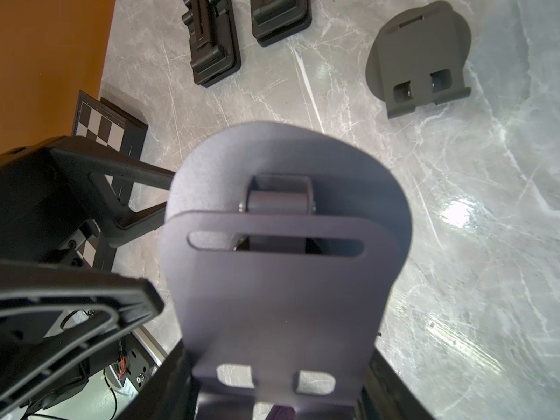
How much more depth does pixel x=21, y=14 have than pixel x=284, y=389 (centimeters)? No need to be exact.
Around 30 centimeters.
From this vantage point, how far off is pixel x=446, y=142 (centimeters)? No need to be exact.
Around 22 centimeters.
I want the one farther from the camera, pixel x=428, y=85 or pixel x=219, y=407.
Pixel x=428, y=85.
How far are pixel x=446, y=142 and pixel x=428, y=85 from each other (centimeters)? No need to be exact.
Around 5 centimeters.
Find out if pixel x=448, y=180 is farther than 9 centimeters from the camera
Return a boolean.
True
